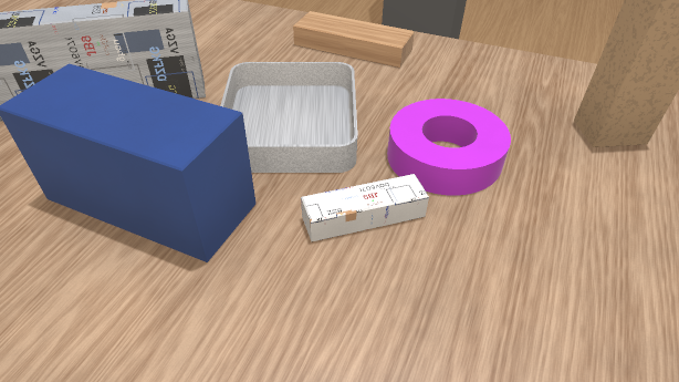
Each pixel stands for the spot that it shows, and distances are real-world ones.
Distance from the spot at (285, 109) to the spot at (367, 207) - 4.8 inches
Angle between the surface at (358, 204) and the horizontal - 2 deg
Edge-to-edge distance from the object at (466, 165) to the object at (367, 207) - 0.3 inches
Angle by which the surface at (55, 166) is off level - 90 deg
